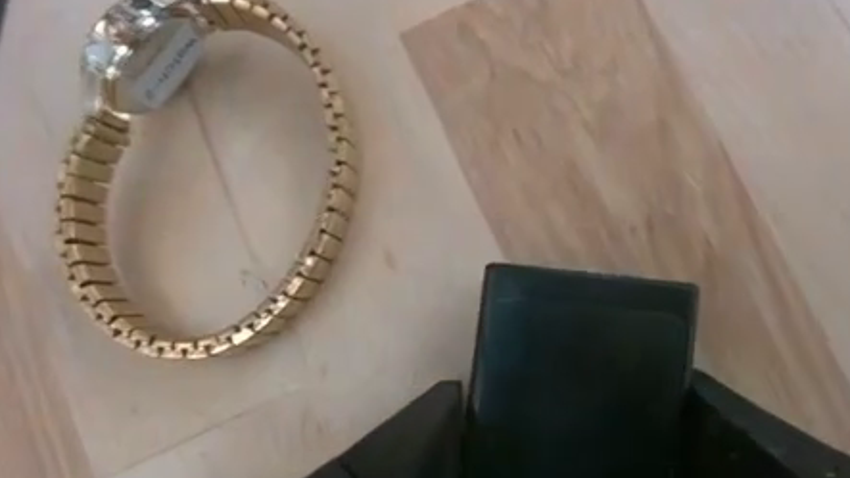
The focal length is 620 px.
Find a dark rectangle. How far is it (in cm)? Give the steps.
Location: (584, 342)
Edges: (467, 446), (673, 468)
Size in the image = sqrt((673 - 467)^2 + (468 - 446)^2) = 207 px
True size ≈ 3.2 cm
Distance = focal length * true size / size in the image = 620 * 3.2 / 207 = 9.6 cm
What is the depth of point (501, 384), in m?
0.097
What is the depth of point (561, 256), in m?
0.113
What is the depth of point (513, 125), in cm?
11.7
